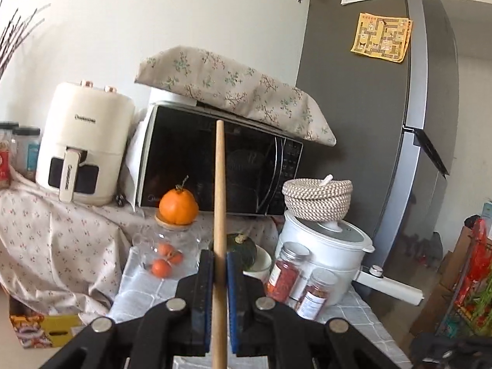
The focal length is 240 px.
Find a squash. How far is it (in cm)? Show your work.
Location: (179, 208)
Endpoints: (171, 189), (183, 225)
Apparent span = √((183 - 171)² + (225 - 189)²) = 38 px
Real span ≈ 7.4 cm
Depth = focal length · real span / apparent span = 240 · 7.4 / 38 = 46.7 cm
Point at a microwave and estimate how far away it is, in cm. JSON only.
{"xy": [172, 145], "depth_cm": 52.3}
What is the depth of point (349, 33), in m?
0.67
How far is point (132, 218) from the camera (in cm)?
56.1
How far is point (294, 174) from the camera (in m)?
0.70
